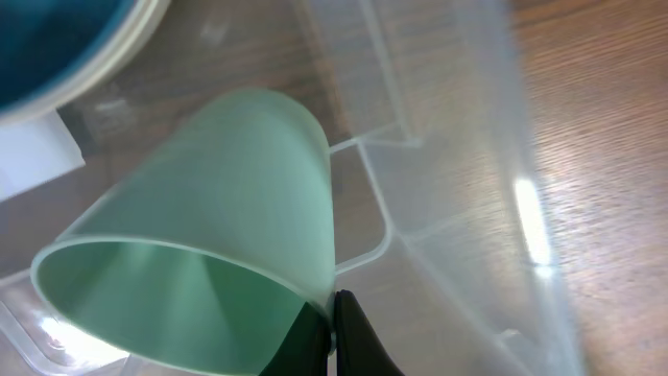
1. In terms of distance to the camera, which is greater: point <313, 303> or point <642, 123>?
point <642, 123>
2. depth of point <445, 331>
0.242 m
3. Point <494, 206> nearer to the lens than point <54, 126>? Yes or no?
no
4. Point <450, 90> is how far from point <642, 123>?
0.130 m
5. how far away is point <486, 44> from the camera in this shot
0.193 m
6. Camera-to-point <450, 90> range?
0.198 m
7. Checking: how far is point <486, 44> from point <54, 126>?
0.243 m
